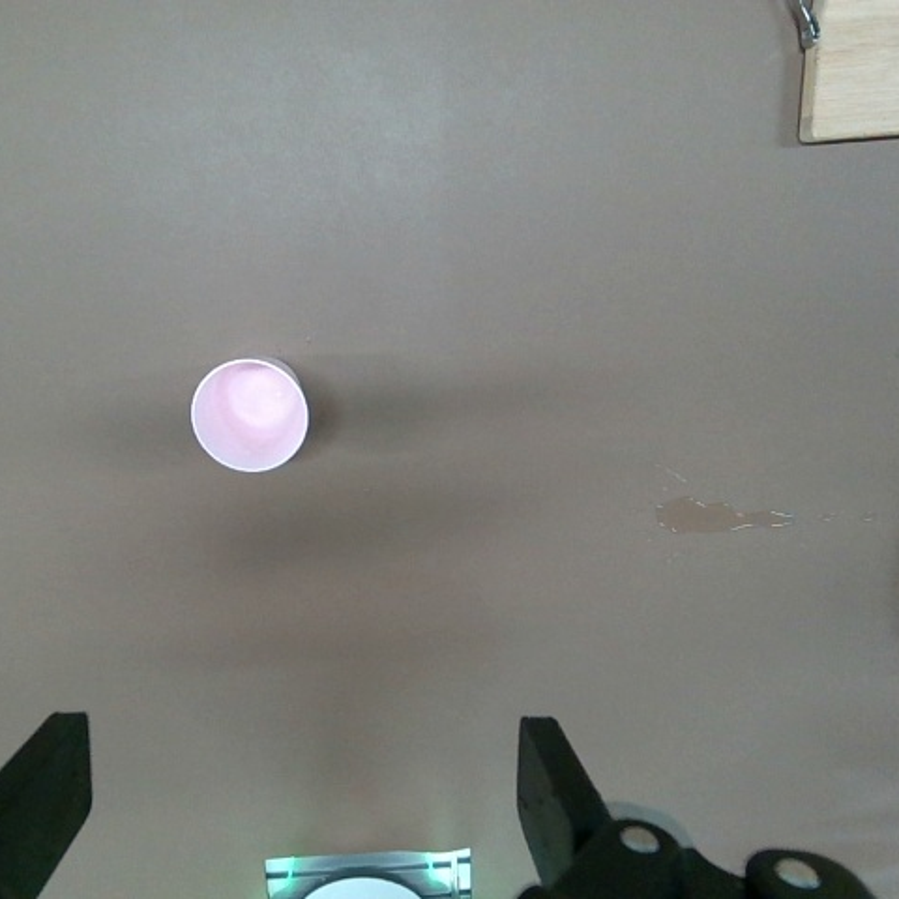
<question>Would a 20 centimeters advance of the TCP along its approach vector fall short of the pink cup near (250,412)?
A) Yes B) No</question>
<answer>A</answer>
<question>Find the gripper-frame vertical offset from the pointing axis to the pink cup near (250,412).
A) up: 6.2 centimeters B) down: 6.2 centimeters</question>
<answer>A</answer>
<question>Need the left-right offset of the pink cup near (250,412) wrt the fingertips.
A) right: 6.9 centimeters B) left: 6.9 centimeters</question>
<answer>B</answer>
